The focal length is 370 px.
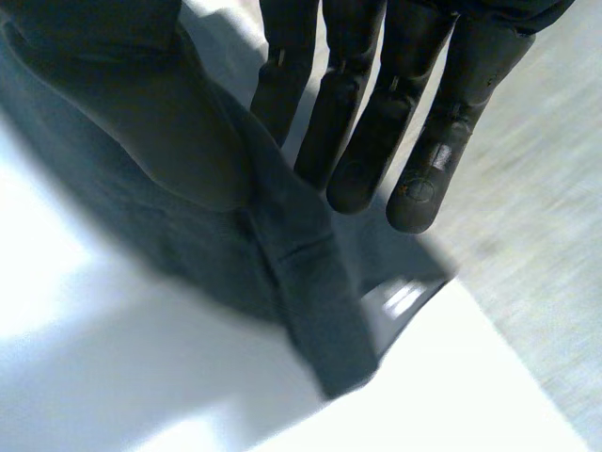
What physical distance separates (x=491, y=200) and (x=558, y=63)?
0.632 feet

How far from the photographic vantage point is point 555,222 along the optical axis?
1.601ft

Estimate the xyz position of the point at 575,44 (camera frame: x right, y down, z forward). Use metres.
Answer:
(0.354, -0.227, 0.469)

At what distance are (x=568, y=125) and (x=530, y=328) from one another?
0.275m

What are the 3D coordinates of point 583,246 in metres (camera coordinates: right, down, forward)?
(0.368, 0.030, 0.472)

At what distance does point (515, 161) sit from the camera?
0.511 metres

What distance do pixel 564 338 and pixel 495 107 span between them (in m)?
0.327

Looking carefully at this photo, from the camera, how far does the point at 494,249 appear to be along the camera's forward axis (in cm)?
53.0

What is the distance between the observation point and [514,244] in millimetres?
516

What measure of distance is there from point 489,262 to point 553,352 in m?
0.141

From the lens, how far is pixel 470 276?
21.62 inches

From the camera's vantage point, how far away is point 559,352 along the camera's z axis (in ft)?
1.609

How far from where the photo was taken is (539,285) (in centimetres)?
50.1

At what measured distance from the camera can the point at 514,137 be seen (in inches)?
20.12

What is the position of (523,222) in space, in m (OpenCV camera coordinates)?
(0.312, 0.000, 0.509)

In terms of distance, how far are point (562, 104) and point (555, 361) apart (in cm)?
34.0

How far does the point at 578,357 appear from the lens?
48.0 centimetres

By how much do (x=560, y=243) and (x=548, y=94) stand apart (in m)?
0.198
